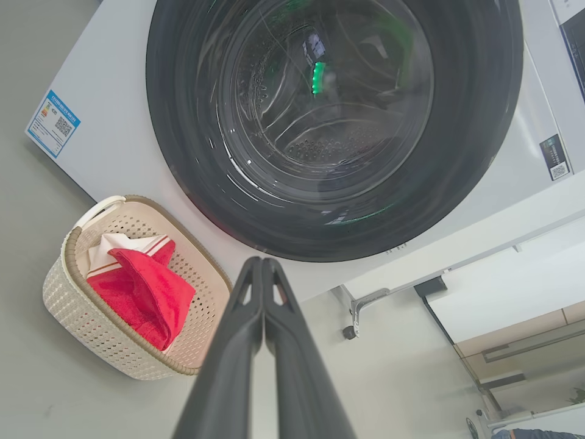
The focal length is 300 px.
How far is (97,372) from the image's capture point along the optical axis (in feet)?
1.317

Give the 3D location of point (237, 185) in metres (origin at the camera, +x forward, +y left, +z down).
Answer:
(0.456, 0.085, -0.054)

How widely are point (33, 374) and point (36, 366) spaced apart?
0.011 meters

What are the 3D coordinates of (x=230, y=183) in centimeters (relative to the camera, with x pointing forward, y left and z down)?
(45.6, 9.6, -5.6)

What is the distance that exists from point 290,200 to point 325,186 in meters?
0.055

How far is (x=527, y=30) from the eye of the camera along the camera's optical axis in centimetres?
35.3

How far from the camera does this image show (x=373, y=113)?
0.429 meters

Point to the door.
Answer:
(476,122)

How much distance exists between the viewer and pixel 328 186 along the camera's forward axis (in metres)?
0.459

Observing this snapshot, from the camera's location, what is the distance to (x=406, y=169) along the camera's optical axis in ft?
1.411

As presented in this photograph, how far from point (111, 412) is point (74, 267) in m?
0.246

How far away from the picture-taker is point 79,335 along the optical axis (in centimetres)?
38.0

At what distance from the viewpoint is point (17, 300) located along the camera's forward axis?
34.4 centimetres

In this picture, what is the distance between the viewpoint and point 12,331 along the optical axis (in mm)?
327
